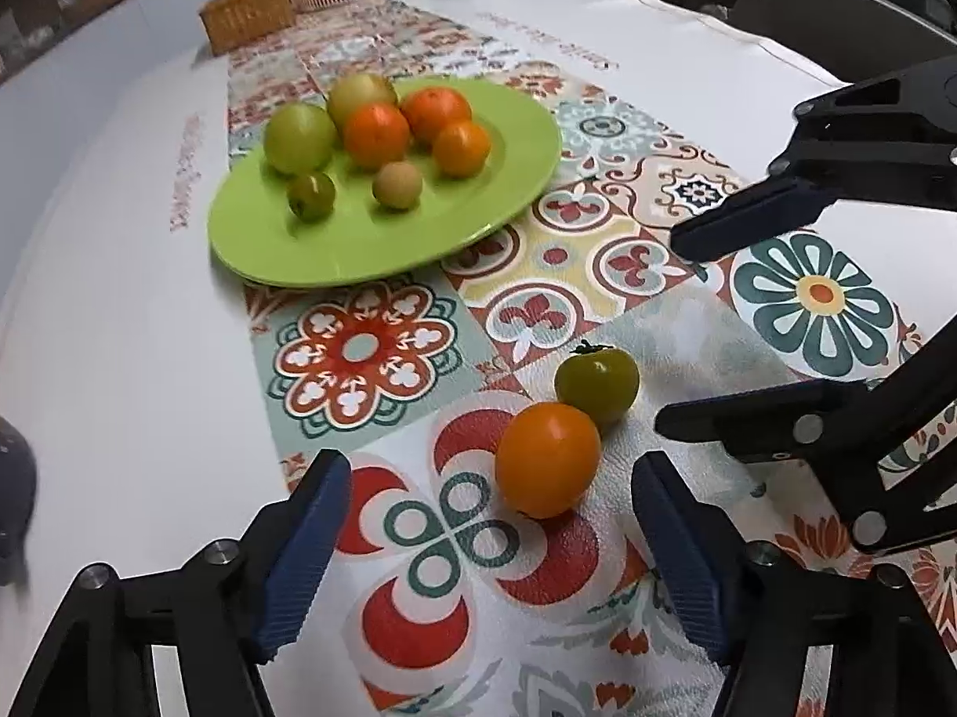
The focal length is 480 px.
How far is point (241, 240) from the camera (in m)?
0.233
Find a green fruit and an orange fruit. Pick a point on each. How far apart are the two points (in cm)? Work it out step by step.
Green fruit: pixel (596, 385), depth ≈ 15.3 cm
Orange fruit: pixel (548, 461), depth ≈ 13.5 cm
Gap in the image plane ≈ 2.7 cm
Depth gap = 15.3 - 13.5 = 1.8 cm
Distance = sqrt(gap in the image plane^2 + depth gap^2) = sqrt(2.7^2 + 1.8^2) = 3.2 cm
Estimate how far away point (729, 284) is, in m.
0.201
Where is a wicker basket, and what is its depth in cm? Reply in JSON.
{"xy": [248, 14], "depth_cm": 59.8}
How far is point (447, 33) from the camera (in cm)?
46.8
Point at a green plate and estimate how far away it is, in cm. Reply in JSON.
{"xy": [497, 193], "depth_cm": 23.3}
